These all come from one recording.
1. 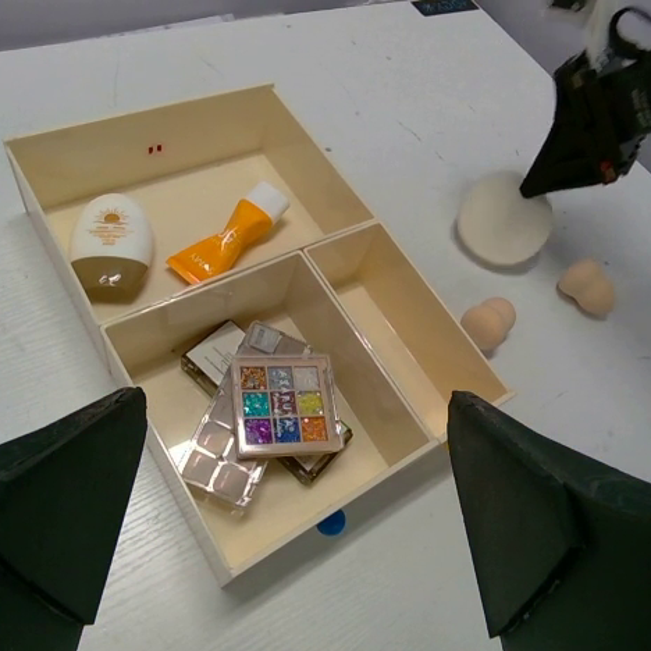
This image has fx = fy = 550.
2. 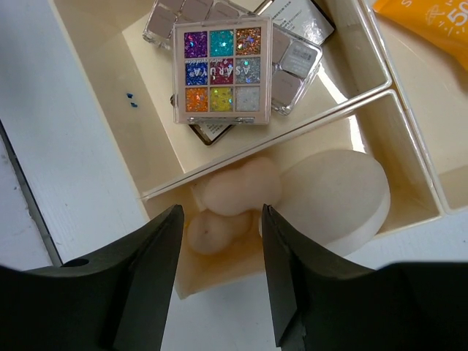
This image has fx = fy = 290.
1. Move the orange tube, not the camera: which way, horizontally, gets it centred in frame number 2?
left
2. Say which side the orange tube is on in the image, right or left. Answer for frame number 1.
left
